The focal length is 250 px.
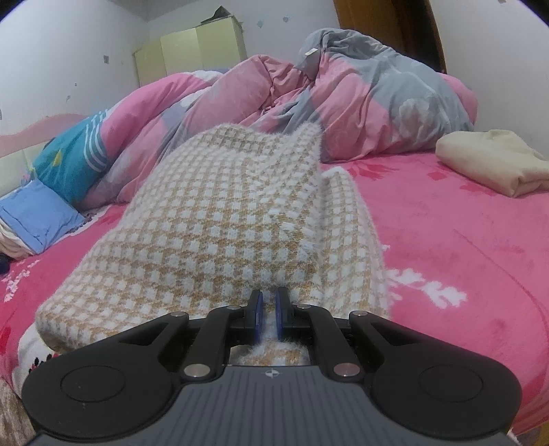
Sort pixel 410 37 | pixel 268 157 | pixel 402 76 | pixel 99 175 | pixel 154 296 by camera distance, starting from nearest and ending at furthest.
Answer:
pixel 154 296, pixel 268 157, pixel 402 76, pixel 99 175, pixel 410 37

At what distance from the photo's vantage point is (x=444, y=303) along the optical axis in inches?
5.54

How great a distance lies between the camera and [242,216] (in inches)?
6.35

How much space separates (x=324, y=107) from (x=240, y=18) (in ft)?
8.083

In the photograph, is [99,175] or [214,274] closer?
[214,274]

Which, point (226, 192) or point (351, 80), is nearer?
point (226, 192)

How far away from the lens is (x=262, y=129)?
55.3 cm

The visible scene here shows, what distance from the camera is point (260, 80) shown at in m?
0.648

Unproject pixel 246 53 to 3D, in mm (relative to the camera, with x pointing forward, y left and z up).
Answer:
(2145, 263, 1862)

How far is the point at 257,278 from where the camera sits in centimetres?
14.4

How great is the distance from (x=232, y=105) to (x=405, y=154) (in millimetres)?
461

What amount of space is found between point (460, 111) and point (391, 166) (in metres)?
0.301

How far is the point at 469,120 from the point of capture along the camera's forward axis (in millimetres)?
473

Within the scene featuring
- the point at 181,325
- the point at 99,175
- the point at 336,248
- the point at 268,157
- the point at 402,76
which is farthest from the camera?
the point at 99,175

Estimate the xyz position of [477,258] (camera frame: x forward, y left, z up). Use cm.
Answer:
(17.0, -17.7, -2.0)

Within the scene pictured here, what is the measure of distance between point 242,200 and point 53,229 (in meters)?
0.717

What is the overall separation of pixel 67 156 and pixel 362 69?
36.65 inches

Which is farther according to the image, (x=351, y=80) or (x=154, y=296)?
(x=351, y=80)

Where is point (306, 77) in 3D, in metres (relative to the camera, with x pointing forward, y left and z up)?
(0.666, -0.104, 0.475)

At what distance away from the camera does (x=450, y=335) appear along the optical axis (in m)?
0.118

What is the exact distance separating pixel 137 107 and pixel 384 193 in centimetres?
69.2

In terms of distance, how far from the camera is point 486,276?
0.485ft

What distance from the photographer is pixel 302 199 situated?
0.575 feet
